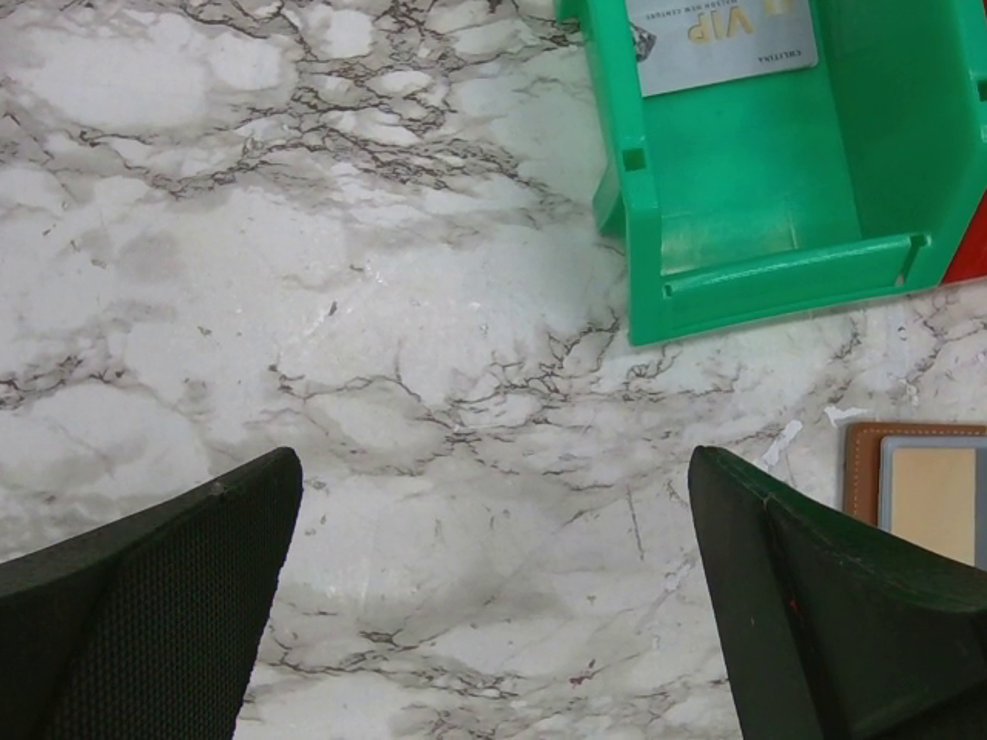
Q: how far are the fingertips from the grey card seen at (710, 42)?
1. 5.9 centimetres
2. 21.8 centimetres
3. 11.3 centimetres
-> 2. 21.8 centimetres
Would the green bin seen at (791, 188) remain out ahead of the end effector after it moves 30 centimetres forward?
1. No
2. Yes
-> 1. No
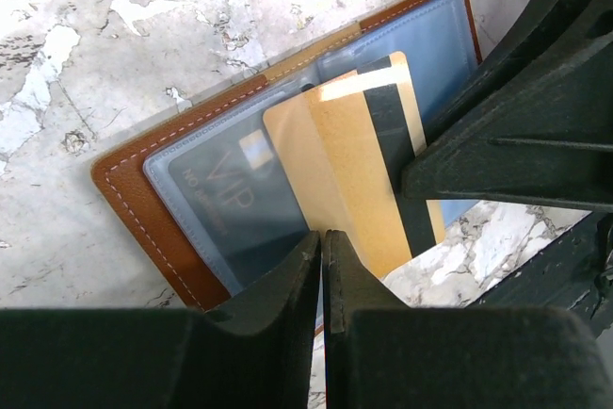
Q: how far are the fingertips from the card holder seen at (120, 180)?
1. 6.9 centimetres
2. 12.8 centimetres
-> 1. 6.9 centimetres
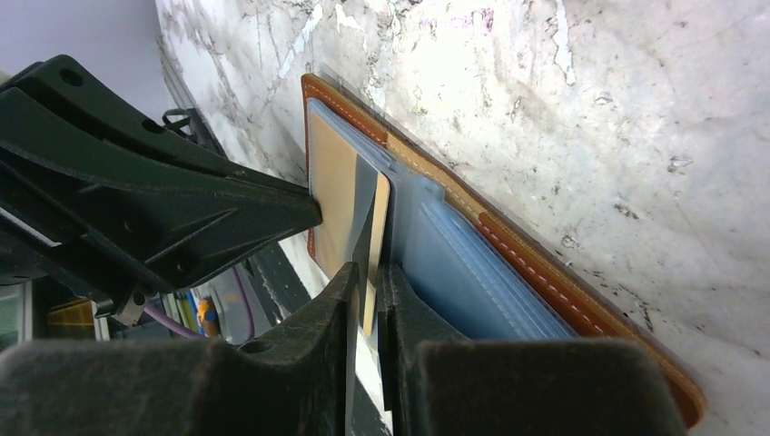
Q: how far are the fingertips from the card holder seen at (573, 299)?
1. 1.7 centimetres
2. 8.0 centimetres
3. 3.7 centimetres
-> 2. 8.0 centimetres
